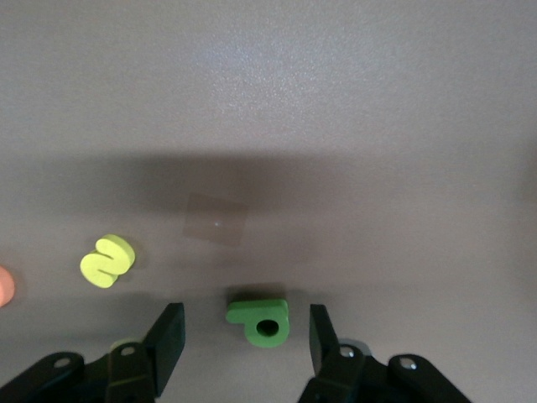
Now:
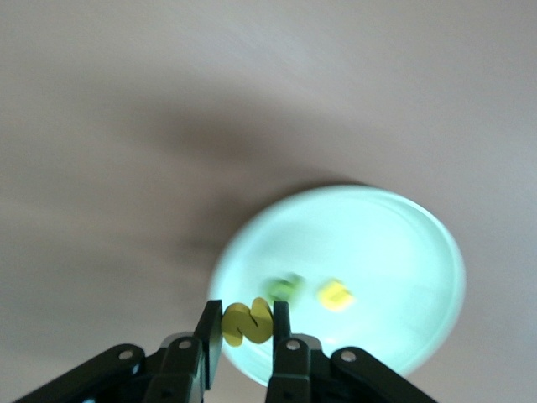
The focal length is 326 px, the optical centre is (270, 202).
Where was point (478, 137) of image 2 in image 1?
out of view
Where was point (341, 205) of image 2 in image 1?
out of view
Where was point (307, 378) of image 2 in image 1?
on the gripper
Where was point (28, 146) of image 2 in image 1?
[272, 137]
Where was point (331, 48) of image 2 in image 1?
out of view
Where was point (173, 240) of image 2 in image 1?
[494, 206]
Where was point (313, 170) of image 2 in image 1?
out of view
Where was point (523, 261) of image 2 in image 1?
out of view
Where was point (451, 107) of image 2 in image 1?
out of view
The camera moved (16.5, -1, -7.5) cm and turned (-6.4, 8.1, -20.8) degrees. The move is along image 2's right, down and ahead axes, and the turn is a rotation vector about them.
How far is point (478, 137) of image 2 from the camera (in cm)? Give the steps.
In image 1: out of view, so can't triangulate
Depth by eye ≈ 24.6 cm
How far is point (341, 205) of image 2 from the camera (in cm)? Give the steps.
In image 1: out of view, so can't triangulate
Depth by eye ≈ 24.9 cm
